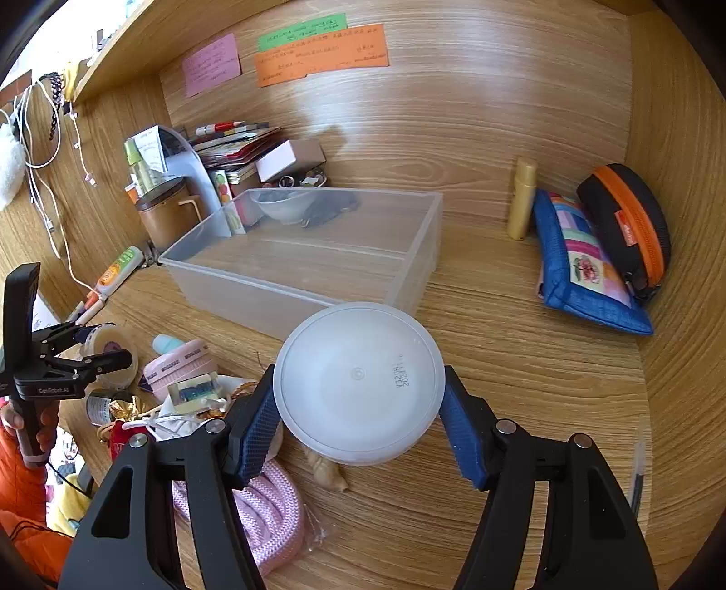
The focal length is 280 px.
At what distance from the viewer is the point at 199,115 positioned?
38.3 centimetres

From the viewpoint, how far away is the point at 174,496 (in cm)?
12.1

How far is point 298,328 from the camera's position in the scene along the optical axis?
0.359ft

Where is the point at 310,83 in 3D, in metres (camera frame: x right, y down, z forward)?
(-0.068, -0.309, 0.303)

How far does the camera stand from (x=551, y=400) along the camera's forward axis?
16.6cm

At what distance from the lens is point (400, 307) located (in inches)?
6.99

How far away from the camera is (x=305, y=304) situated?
0.176m

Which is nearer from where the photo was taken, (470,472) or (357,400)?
(470,472)

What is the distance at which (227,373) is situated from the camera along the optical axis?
0.729ft

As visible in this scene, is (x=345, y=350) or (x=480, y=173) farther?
(x=480, y=173)

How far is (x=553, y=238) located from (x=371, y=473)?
248mm

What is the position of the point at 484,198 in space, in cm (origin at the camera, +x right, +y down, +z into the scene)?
(17.2, -14.1, 33.7)

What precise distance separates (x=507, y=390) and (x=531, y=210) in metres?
0.221

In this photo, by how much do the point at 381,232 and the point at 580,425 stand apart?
0.885 feet

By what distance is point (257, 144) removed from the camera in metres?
0.336

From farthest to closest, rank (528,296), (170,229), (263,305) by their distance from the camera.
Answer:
(170,229)
(528,296)
(263,305)

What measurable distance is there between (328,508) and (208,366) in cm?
13.3

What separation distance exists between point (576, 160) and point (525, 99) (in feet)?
0.327

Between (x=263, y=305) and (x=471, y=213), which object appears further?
(x=471, y=213)

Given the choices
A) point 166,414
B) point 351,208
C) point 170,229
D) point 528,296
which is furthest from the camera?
point 170,229

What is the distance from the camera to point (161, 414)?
12.8 cm

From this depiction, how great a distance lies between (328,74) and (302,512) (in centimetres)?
45.8

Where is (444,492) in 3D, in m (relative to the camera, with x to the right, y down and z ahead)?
(0.053, 0.117, 0.139)
